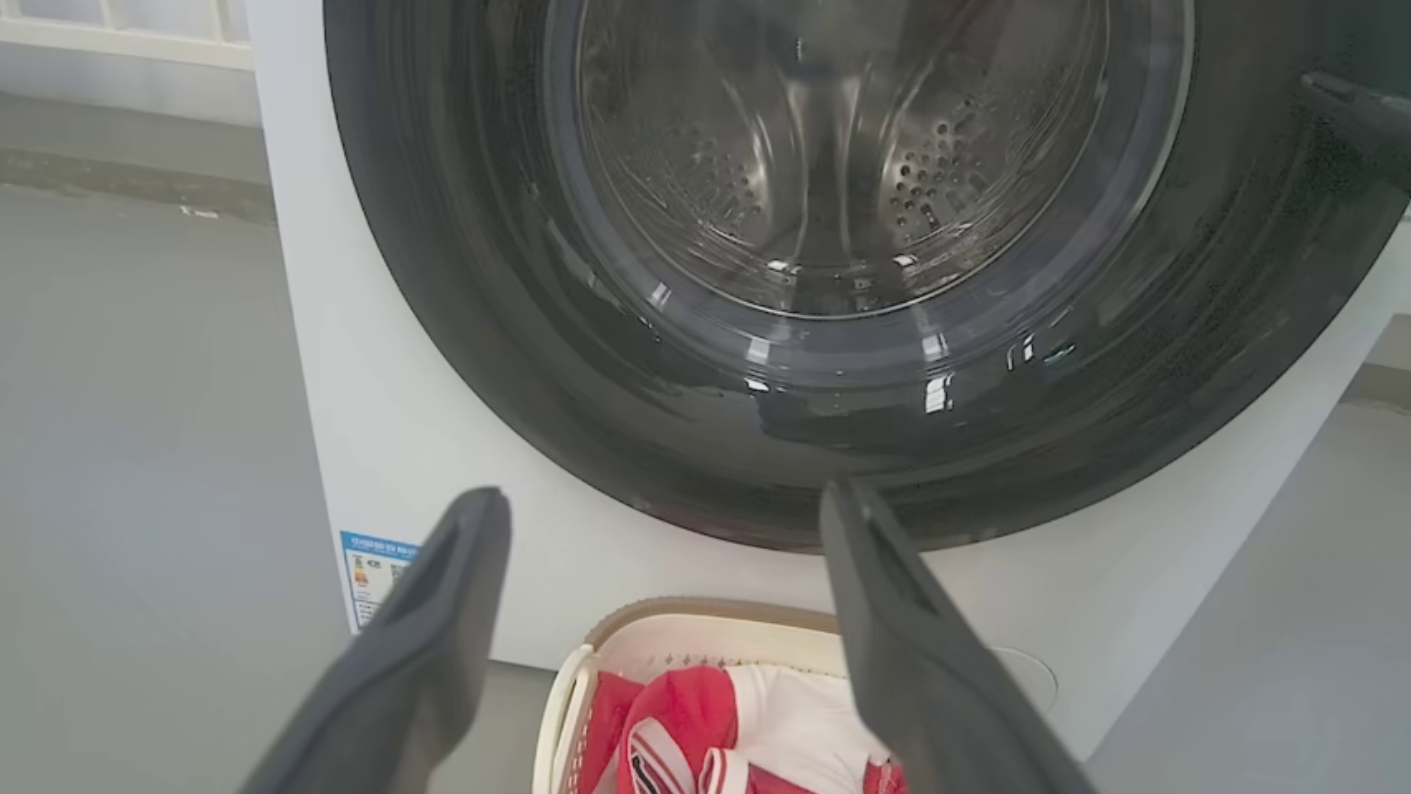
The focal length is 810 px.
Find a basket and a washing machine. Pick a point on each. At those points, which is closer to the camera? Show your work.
Basket: at (674, 632), depth ≈ 56.7 cm
Washing machine: at (815, 176), depth ≈ 44.4 cm
Comparison: 44.4 < 56.7
Closer: washing machine
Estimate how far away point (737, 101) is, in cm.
42.7
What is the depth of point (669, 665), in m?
0.57
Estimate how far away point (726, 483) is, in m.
0.47
